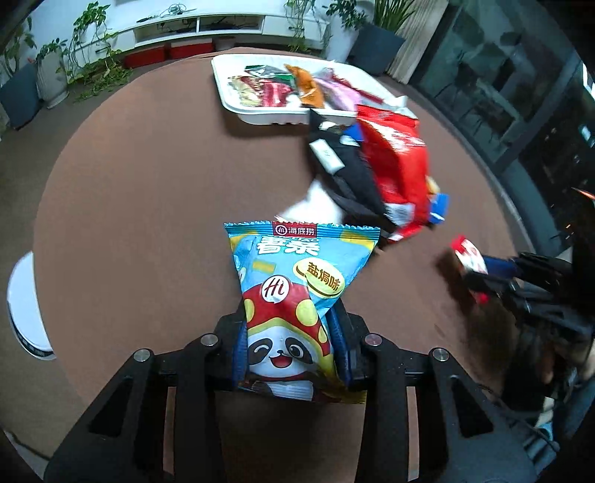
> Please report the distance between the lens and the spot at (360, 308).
7.1 inches.
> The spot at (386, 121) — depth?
7.3 inches.
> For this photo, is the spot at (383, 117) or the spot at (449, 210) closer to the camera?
The spot at (383, 117).
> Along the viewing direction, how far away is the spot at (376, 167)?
7.3 inches.
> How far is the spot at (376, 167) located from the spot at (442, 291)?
5.9 inches.
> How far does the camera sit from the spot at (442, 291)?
8.1 inches.
